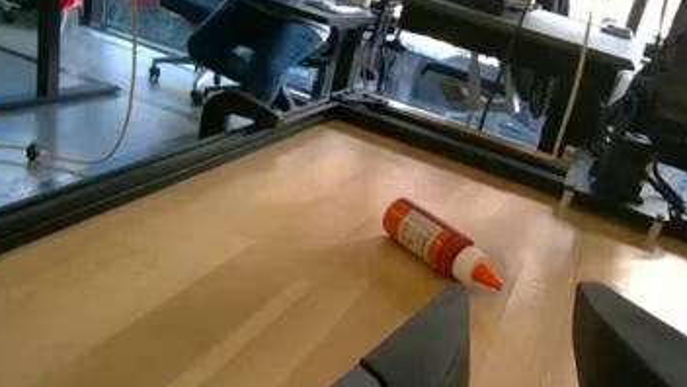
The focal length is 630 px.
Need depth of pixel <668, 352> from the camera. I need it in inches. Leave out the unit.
2.8
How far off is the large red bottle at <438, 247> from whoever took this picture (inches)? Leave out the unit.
19.1
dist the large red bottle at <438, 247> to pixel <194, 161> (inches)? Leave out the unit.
8.9
